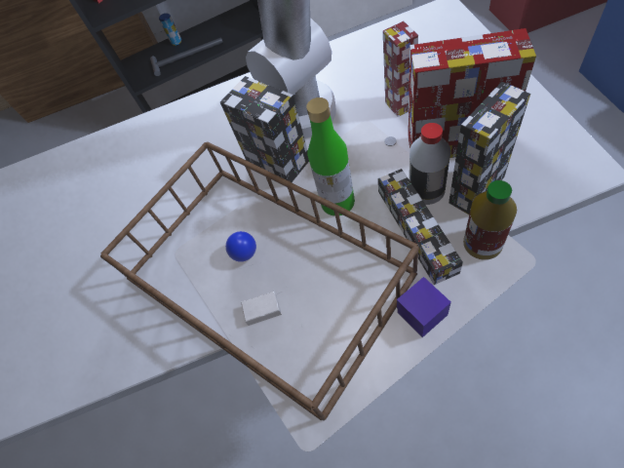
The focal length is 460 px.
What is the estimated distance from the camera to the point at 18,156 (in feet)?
7.97

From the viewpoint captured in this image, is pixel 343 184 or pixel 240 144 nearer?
pixel 343 184

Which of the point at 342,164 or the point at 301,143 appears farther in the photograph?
the point at 301,143

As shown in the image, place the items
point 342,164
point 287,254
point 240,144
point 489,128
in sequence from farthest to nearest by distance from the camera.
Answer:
point 240,144
point 287,254
point 342,164
point 489,128

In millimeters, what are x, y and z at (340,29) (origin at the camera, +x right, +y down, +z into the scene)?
(154, -1095, 2485)

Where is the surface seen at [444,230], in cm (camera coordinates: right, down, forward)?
(21.5, -0.6, 75.3)

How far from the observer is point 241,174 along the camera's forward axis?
0.89 meters

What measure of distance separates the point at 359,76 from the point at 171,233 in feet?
1.63

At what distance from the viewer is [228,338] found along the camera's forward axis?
0.72 meters

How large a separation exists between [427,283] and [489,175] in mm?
196

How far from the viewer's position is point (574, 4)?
2.22 meters

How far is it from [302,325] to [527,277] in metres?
1.23

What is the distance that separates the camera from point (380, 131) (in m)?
0.88

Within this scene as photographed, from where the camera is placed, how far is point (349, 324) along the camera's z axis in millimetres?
701

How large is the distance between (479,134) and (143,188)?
62.7 cm

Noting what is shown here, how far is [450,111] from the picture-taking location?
2.376 ft

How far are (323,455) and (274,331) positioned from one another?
950 mm

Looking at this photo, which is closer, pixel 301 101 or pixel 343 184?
pixel 343 184

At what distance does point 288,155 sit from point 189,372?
45.96 inches

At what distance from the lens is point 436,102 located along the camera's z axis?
708 millimetres

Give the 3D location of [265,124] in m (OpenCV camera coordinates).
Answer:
(-0.072, -0.170, 0.717)

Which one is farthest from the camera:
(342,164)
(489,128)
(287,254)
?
(287,254)

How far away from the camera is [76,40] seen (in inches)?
90.10
